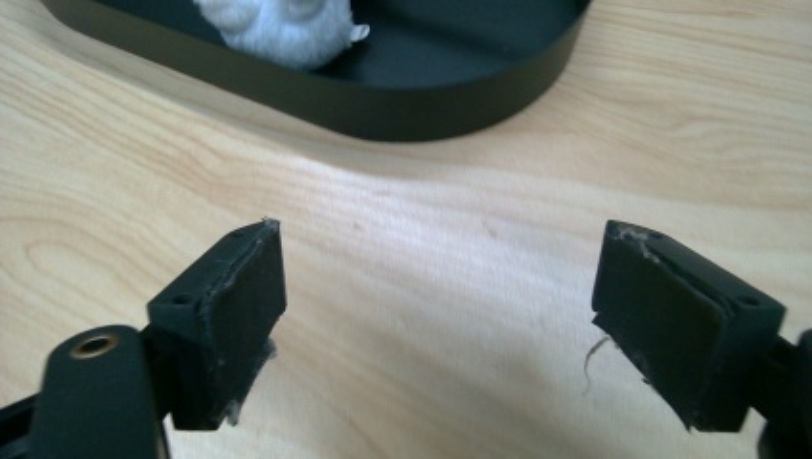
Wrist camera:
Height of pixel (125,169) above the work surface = 0.0 cm
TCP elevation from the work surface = 2.8 cm
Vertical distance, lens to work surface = 13.2 cm
